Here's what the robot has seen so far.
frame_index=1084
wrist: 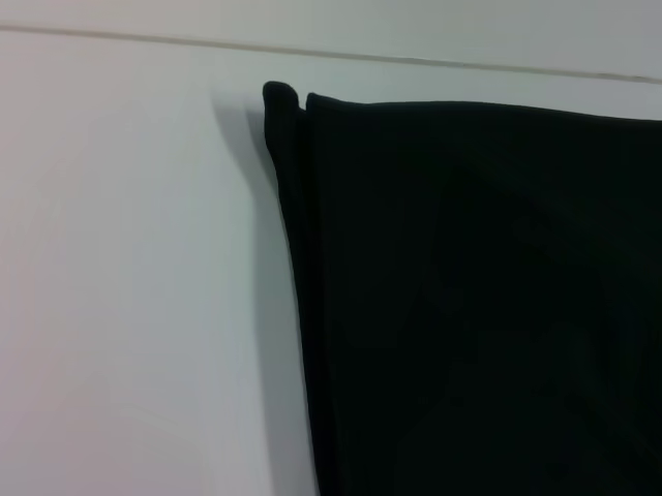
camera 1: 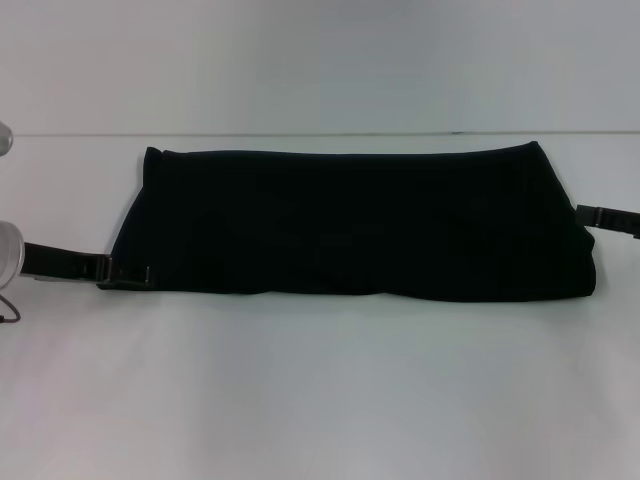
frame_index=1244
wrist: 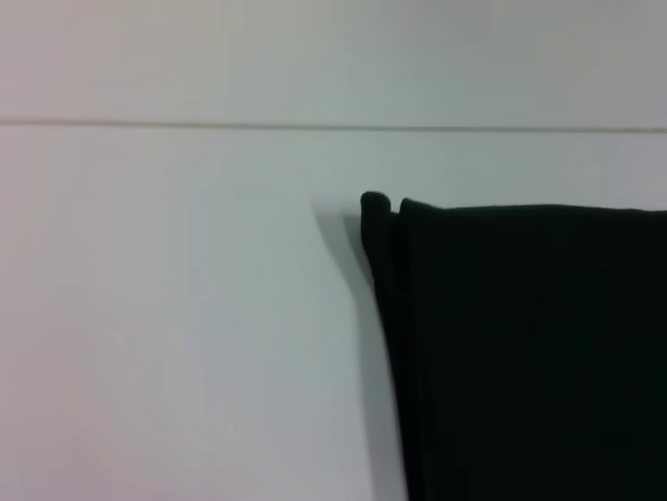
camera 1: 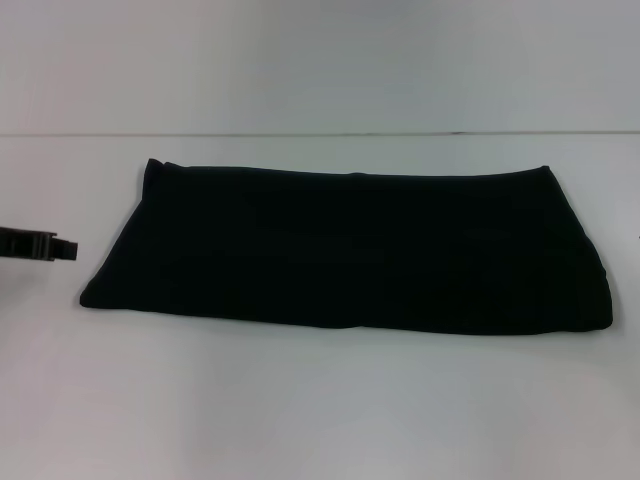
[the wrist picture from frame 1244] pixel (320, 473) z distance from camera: 25 centimetres.
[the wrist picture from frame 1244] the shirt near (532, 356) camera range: 29 centimetres.
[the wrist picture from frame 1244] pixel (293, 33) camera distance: 41 centimetres.
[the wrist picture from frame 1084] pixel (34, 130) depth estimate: 25 centimetres.
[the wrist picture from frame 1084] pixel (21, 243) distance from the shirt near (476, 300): 17 centimetres.
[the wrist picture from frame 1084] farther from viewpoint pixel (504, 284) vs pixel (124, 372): Pixel (504, 284).
